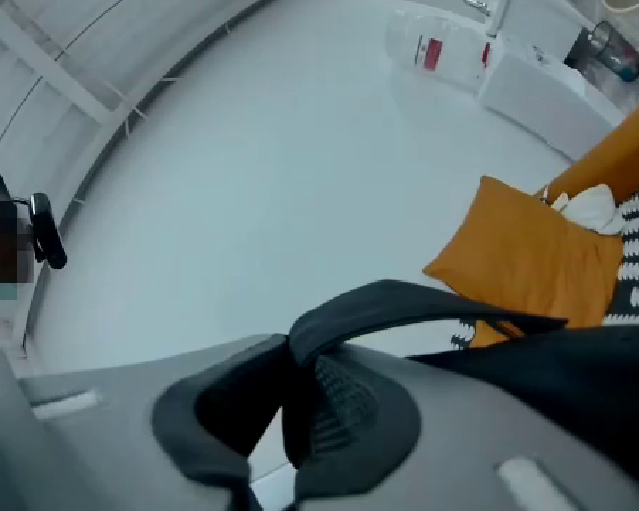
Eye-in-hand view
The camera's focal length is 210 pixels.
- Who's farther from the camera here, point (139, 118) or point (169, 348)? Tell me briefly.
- Farther: point (139, 118)
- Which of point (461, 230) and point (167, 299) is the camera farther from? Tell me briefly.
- Point (167, 299).
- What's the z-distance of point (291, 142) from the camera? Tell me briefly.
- 83.8 centimeters or so.
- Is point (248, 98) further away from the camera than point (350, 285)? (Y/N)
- Y
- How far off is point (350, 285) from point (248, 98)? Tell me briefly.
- Around 108.5 centimeters.
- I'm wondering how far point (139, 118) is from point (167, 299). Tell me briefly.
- Roughly 137.8 centimeters.
